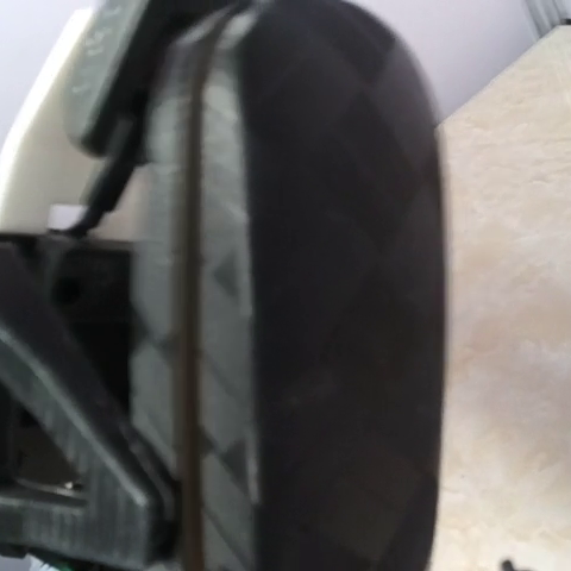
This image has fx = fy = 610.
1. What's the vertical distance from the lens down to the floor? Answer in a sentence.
The camera is at 30.6 centimetres.
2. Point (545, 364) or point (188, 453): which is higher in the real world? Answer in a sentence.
Point (188, 453) is higher.
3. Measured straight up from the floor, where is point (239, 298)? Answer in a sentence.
Its height is 26.9 centimetres.
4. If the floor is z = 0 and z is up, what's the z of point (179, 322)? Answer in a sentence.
Its height is 26.8 centimetres.
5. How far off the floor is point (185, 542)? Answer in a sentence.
It's 24.3 centimetres up.
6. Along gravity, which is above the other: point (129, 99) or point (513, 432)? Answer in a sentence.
It's point (129, 99).
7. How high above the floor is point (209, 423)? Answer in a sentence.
Its height is 25.7 centimetres.
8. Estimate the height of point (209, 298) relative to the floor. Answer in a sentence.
Its height is 27.0 centimetres.
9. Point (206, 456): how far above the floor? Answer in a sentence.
It's 25.3 centimetres up.
